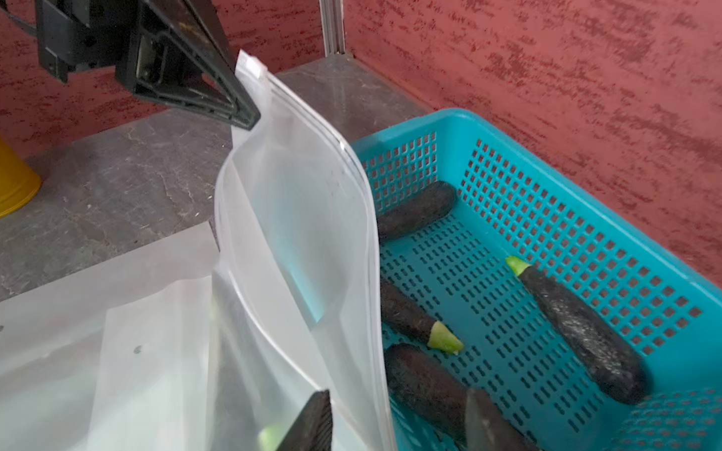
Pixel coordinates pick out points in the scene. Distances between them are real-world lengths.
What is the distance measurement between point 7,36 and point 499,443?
2.351ft

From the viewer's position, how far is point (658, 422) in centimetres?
22.6

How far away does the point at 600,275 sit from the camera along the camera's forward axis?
29.5 centimetres

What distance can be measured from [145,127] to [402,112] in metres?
0.413

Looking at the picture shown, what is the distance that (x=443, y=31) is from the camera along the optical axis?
20.47 inches

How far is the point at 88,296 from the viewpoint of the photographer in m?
0.381

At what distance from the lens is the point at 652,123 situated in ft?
1.090

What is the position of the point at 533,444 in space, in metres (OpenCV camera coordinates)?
(0.133, 0.156, 0.246)

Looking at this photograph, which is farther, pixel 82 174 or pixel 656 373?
pixel 82 174

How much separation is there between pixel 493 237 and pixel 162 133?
51.5cm

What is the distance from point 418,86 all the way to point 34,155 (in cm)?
59.9

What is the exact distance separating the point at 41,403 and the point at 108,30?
0.294 meters

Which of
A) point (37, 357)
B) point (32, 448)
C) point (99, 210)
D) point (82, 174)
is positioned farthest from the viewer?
point (82, 174)

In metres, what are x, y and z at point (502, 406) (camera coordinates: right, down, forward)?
(0.125, 0.148, 0.283)

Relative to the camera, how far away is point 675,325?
24.8 cm

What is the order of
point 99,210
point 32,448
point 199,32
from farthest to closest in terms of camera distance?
point 99,210, point 32,448, point 199,32

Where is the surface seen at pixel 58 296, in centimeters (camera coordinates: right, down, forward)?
(-30.5, 6.7, 38.3)

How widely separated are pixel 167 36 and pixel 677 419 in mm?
404

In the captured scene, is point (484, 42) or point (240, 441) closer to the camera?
point (240, 441)

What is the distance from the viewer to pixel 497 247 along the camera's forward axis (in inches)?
15.24

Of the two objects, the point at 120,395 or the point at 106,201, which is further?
the point at 106,201

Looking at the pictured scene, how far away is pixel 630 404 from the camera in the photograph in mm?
261

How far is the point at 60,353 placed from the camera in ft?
1.127
